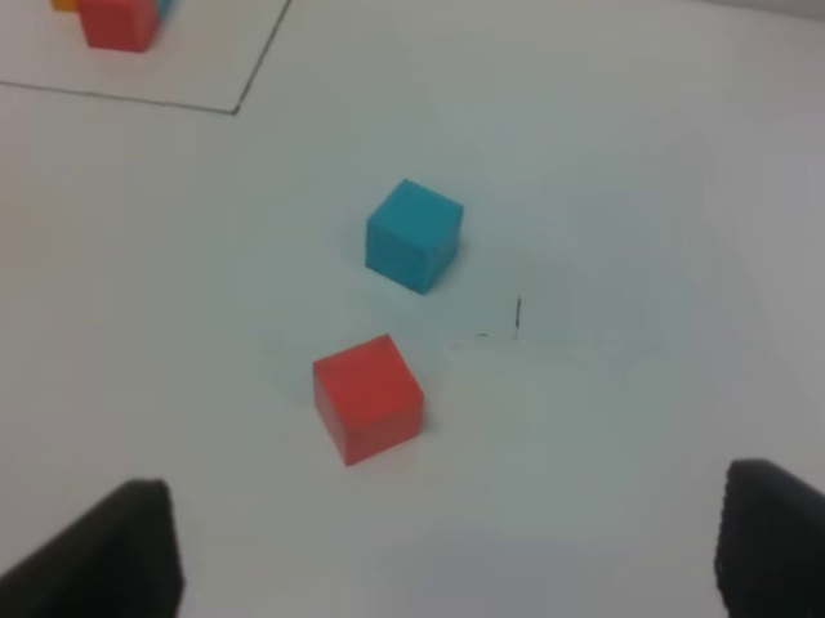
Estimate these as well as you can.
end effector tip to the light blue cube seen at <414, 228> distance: 12 in.
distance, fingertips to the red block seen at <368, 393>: 9 in.
